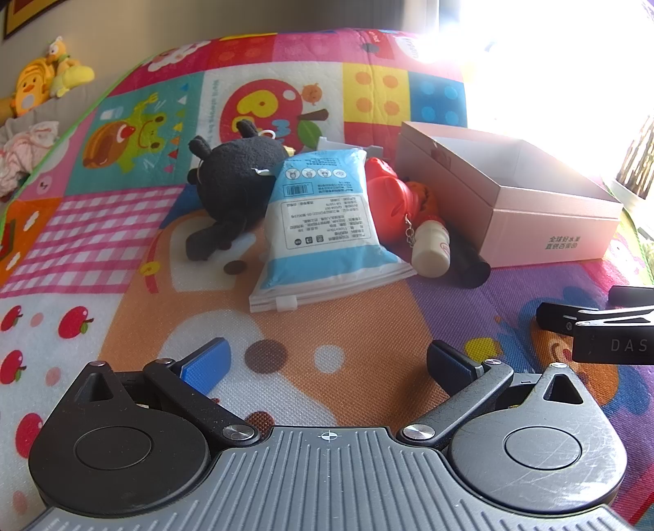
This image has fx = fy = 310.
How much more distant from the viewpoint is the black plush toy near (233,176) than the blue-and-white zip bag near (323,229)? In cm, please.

roughly 4.2 centimeters

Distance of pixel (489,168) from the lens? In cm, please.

roughly 37.2 centimeters

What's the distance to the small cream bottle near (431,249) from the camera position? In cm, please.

roughly 18.9 centimeters

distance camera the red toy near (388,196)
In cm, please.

roughly 21.2 centimeters

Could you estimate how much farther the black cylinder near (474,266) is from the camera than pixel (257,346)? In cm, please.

roughly 3.1 centimeters

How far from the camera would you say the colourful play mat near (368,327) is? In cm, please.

roughly 17.0 centimeters

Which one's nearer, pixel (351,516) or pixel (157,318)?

pixel (351,516)

